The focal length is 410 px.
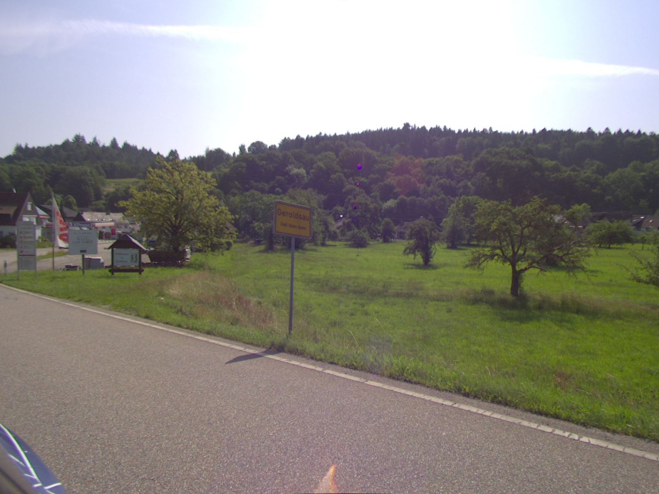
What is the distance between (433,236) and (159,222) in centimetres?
3089

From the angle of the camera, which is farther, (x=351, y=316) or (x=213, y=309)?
(x=351, y=316)

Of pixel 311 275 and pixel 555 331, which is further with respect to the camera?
pixel 311 275

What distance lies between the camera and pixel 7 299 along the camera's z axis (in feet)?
47.9

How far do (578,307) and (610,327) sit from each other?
13.1ft

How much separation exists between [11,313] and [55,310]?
0.96 meters

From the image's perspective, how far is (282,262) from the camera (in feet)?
162

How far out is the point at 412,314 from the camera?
2199 cm

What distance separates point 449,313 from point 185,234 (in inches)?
1159

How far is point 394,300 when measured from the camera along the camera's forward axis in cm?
2614

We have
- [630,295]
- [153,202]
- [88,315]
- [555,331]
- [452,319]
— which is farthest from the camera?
[153,202]

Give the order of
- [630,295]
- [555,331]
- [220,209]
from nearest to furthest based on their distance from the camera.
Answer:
[555,331] → [630,295] → [220,209]

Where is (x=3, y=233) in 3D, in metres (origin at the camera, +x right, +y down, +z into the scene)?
(-60.54, -2.45, 79.01)

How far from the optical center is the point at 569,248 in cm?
2427

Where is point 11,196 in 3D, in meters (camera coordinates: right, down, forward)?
(-61.73, -9.55, 82.36)

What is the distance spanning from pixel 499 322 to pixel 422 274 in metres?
20.8

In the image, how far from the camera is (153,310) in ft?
35.8

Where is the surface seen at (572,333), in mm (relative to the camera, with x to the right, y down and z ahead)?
(10901, 3776, 18044)

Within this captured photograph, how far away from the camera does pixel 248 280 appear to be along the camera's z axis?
110 feet

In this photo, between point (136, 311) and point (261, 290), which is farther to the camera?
point (261, 290)

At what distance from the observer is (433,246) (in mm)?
50944

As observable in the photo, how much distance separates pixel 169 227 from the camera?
42.3 metres

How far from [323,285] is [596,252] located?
19051 mm
